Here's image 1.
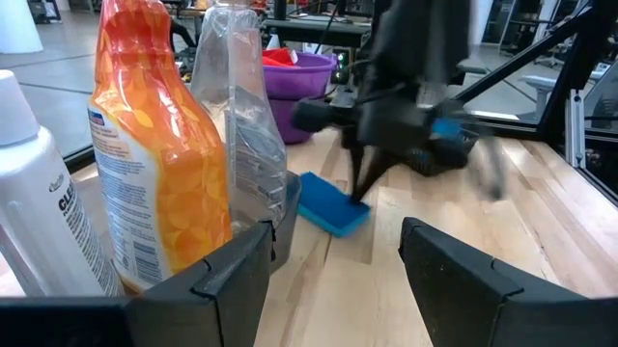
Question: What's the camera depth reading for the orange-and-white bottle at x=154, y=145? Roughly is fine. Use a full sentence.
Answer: In this image, the depth of the orange-and-white bottle at x=154, y=145 is roughly 19 cm.

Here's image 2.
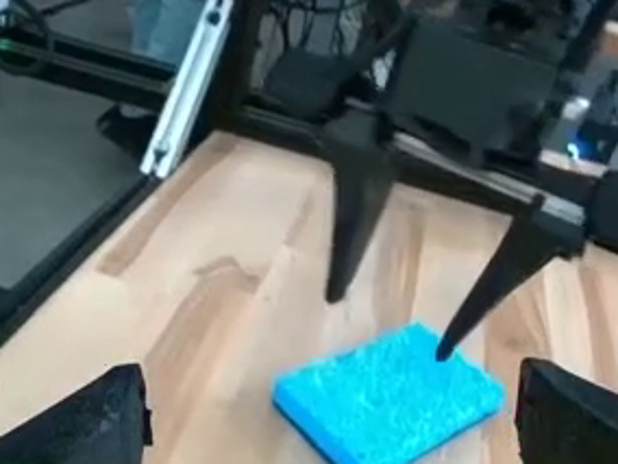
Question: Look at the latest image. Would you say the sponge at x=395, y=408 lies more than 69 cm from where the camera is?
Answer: no

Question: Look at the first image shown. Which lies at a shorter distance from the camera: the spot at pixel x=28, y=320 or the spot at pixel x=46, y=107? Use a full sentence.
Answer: In the depth comparison of the spot at pixel x=28, y=320 and the spot at pixel x=46, y=107, the closer one is the spot at pixel x=28, y=320.

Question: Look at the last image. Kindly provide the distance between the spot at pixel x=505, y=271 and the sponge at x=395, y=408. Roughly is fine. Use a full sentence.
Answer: The estimated distance from the sponge at x=395, y=408 to the spot at pixel x=505, y=271 is 9 cm.

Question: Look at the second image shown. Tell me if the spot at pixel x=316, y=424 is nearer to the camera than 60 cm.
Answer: yes

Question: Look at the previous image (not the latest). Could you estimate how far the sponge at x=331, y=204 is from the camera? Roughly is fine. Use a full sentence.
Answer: The sponge at x=331, y=204 lies at roughly 37 cm from the camera.

